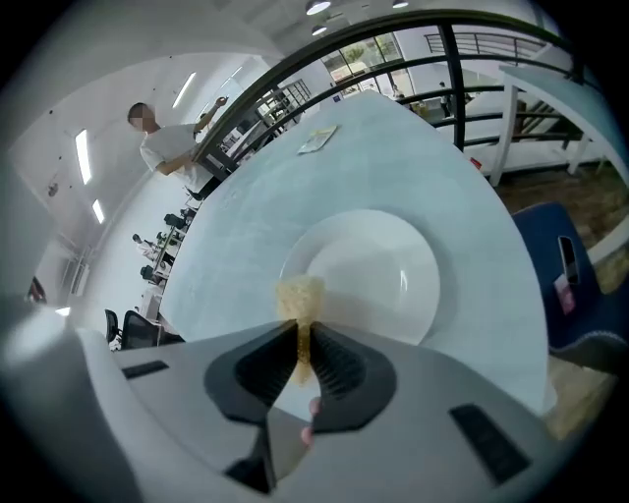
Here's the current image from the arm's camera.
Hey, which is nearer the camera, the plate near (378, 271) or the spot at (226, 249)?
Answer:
the plate near (378, 271)
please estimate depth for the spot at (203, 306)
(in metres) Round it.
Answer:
0.28 m
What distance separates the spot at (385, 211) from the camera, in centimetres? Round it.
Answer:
15 cm
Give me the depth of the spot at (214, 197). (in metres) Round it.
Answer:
0.69 m
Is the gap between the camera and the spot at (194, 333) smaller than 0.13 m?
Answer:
no
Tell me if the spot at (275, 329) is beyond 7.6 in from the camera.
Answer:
no
